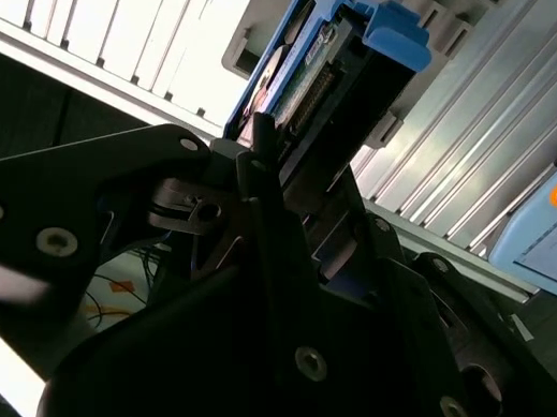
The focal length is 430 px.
Less than 0.05 metres between the lens and the point at (257, 236)?
Nope
Estimate the distance from the camera to the point at (46, 309). Answer in a sentence.
From where the picture was taken, the point at (46, 309) is about 0.070 metres away.
Depth-wise, how much farther is the point at (541, 256) than the point at (35, 268)? Answer in a sentence.
The point at (541, 256) sits deeper in the scene than the point at (35, 268), by 0.481 metres.
For this image, determine the depth of the point at (19, 2). Answer in a sentence.
From the viewpoint of this photo, the point at (19, 2) is 0.412 metres away.
distance camera the point at (196, 58)
Answer in a sentence.
Measured from the camera, the point at (196, 58) is 0.444 metres away.
Camera-to-point at (121, 287) range? Answer in a sentence.
The point at (121, 287) has a depth from the camera of 1.554 metres.
